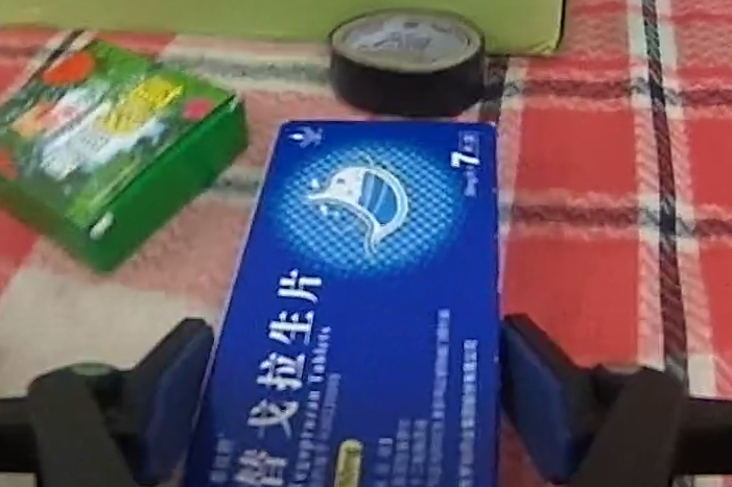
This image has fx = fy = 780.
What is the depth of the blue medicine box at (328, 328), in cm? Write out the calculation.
True size ≈ 4.7 cm
Edge pixels: (220, 326), (498, 333)
Apparent size = sqrt((498 - 220)^2 + (333 - 326)^2) = 278 px
Depth = focal length * true size / apparent size = 780 * 4.7 / 278 = 13.2 cm
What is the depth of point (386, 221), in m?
0.147
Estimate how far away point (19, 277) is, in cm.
18.8
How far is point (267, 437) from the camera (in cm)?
11.5
